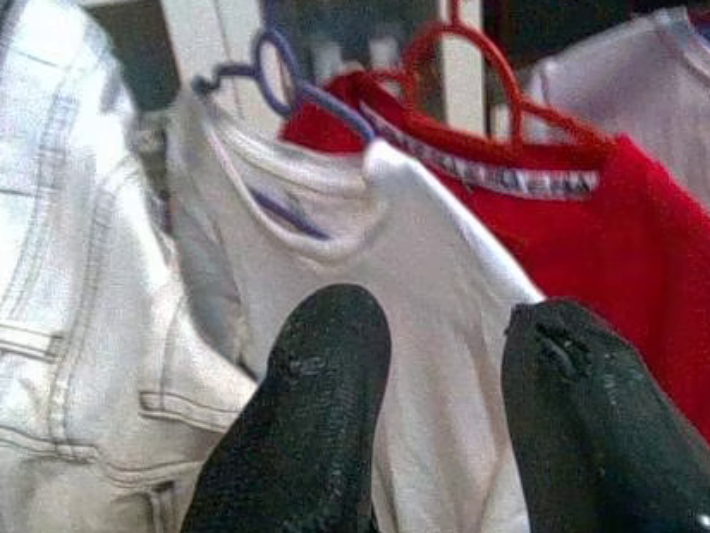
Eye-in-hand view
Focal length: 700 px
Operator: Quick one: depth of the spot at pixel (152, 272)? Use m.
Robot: The camera is 0.24m from the spot at pixel (152, 272).
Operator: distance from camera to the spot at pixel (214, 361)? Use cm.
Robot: Estimated at 24cm.
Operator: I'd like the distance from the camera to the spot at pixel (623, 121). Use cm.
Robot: 39cm.
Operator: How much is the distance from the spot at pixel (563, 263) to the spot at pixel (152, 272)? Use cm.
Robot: It comes to 18cm.
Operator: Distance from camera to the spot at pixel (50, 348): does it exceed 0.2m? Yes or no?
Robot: Yes.
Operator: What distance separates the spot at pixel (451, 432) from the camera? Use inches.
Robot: Roughly 12in.
